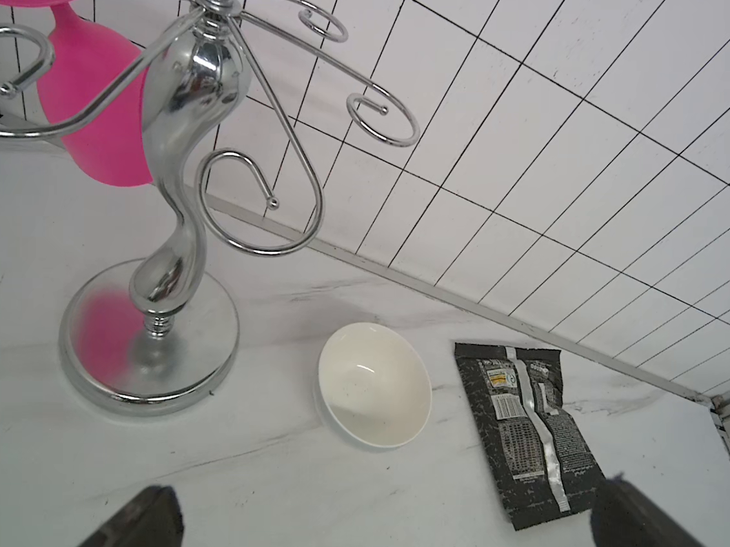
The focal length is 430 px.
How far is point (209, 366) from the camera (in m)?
0.40
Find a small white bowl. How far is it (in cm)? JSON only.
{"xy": [375, 393], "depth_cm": 45.6}
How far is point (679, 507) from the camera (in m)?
0.58
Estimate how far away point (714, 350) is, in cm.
70.4
